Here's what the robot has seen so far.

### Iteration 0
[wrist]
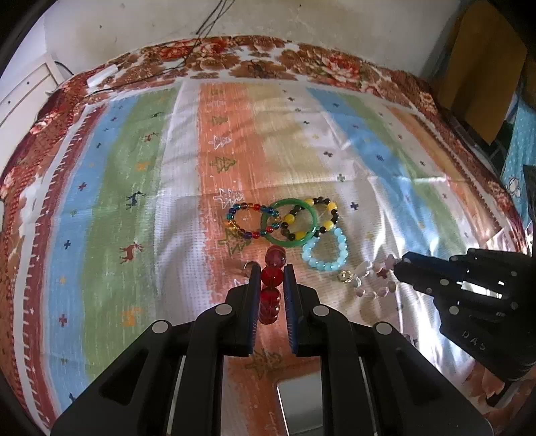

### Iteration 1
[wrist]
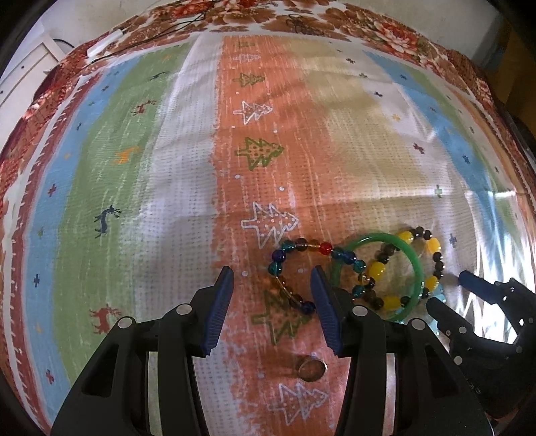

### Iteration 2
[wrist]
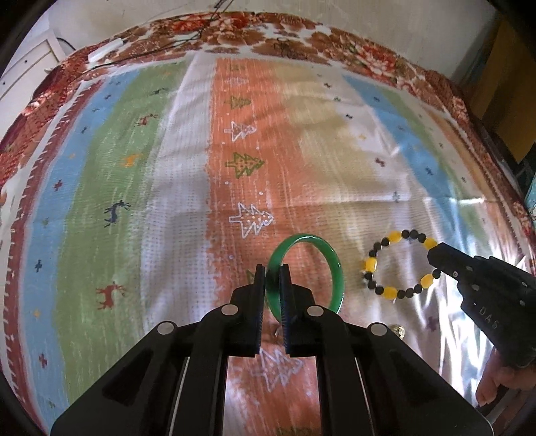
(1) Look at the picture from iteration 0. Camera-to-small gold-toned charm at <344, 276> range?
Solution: About 24.8 cm from the camera.
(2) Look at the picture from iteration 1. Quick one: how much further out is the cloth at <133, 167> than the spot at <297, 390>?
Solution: About 5.5 cm further away.
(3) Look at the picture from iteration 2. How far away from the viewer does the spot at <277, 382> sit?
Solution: Roughly 12.9 cm.
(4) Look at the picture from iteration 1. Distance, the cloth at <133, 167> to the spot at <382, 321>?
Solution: It's about 21.9 cm.
